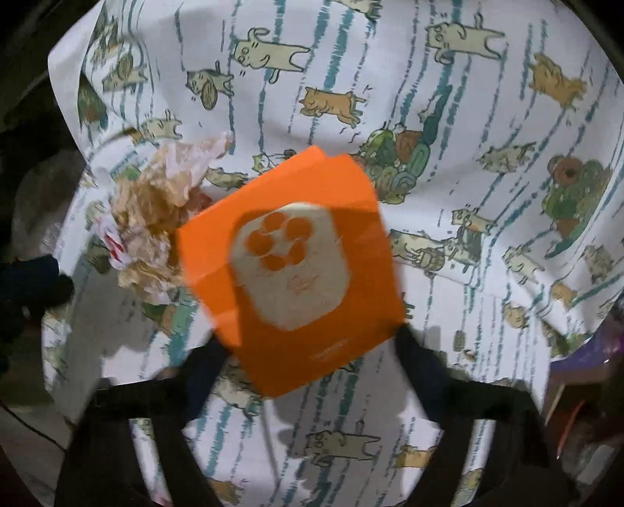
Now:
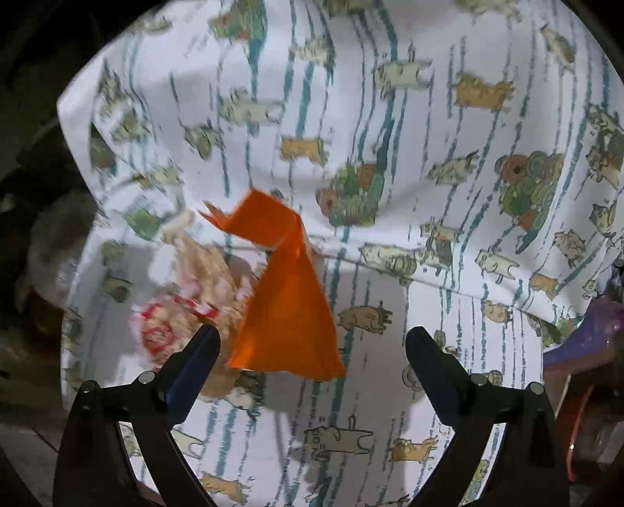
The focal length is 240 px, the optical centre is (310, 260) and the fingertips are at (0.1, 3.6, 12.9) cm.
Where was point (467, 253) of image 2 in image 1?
[496, 248]
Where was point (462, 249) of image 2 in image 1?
[492, 243]
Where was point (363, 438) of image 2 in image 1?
[369, 444]
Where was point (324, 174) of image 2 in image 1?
[354, 137]
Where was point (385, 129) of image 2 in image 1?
[439, 95]
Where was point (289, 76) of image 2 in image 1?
[322, 19]
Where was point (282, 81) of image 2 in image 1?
[314, 24]
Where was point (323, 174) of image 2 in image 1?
[352, 137]
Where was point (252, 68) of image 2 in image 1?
[278, 7]
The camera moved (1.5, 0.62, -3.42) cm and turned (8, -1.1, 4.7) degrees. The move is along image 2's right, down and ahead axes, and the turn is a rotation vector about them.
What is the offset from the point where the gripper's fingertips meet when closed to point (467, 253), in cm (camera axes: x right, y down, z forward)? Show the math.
In image 1: (496, 248)
Lens distortion: too large to triangulate
Estimated depth: about 19.9 cm
Right of the camera: about 15.4 cm
Down from the camera: about -0.7 cm
From the fingertips = (right, down, depth) - fingertips = (15.4, -0.7, 19.9) - (0.1, 3.6, 12.9) = (15.3, -4.3, 7.0) cm
Between the fingers? no
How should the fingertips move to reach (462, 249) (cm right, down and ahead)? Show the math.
In image 1: (492, 243)
Lens distortion: too large to triangulate
Estimated depth: about 19.9 cm
Right of the camera: about 14.7 cm
Down from the camera: about -1.0 cm
From the fingertips = (right, down, depth) - fingertips = (14.7, -1.0, 19.9) - (0.1, 3.6, 12.9) = (14.6, -4.6, 7.0) cm
Between the fingers? no
